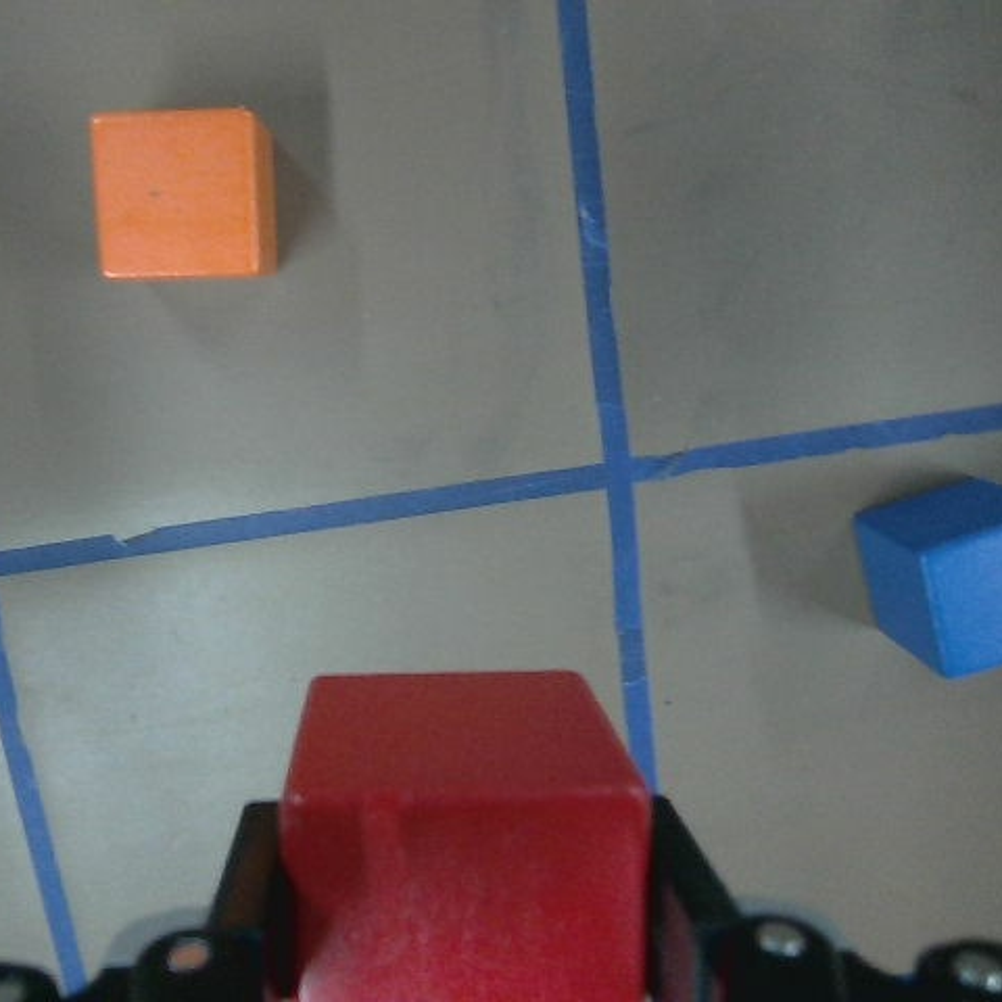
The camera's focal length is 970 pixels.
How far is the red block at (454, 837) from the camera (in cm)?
13.3
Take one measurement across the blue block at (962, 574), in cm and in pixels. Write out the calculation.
Real size: about 6.6 cm
Endpoints: (943, 488), (983, 668)
Size in pixels = sqrt((983 - 943)^2 + (668 - 488)^2) = 184 px
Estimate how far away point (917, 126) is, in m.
0.332
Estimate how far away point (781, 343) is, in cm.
34.9
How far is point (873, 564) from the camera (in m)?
0.355
